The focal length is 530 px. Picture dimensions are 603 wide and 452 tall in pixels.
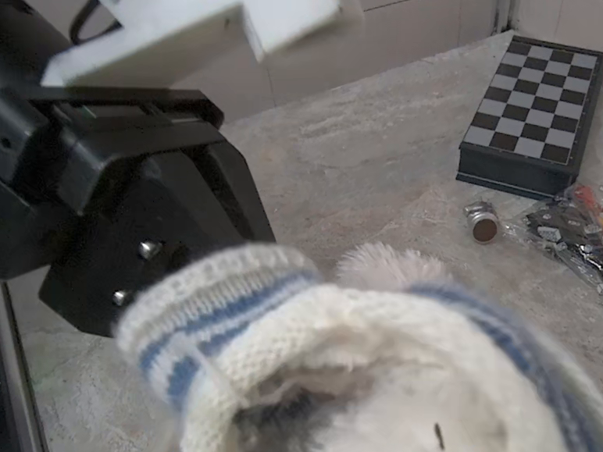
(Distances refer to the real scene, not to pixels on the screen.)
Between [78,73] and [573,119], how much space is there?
53.5cm

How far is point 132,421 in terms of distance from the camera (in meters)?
0.421

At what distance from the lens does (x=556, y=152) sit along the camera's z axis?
0.533m

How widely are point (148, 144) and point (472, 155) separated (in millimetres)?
448

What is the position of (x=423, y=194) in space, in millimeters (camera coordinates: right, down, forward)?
(132, -28, 568)

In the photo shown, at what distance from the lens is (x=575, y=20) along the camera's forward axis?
2.415 ft

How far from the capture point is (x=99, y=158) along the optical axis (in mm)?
161

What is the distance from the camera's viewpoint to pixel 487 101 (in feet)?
2.004

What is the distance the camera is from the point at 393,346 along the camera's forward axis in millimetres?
95

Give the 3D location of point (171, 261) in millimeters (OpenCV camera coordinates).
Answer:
(-42, 13, 192)

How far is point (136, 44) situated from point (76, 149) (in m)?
0.036

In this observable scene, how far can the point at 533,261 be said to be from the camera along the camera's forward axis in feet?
1.572

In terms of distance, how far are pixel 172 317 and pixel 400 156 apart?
524 mm

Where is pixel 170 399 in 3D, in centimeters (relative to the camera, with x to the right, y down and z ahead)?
(-2.6, 3.3, 10.9)

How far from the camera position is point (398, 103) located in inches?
27.38

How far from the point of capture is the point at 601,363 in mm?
389
